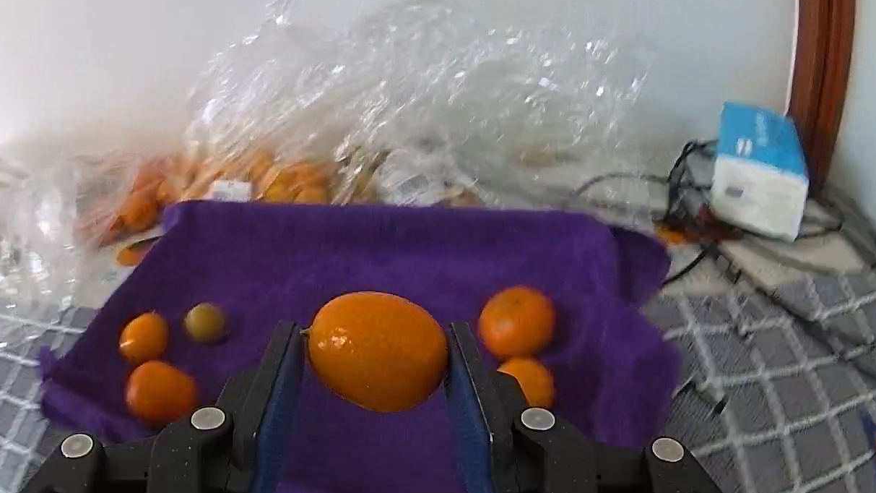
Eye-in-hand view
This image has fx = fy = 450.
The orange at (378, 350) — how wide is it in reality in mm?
34mm

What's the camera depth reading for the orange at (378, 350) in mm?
100mm

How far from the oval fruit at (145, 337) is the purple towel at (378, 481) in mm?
177mm

